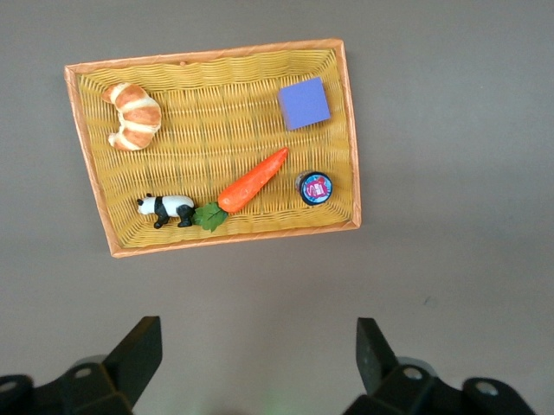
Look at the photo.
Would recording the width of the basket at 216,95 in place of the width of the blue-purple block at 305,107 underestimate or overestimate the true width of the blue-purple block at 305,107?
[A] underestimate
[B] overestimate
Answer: [B] overestimate
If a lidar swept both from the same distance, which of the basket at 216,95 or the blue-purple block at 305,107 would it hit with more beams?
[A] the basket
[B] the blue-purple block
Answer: [A] the basket
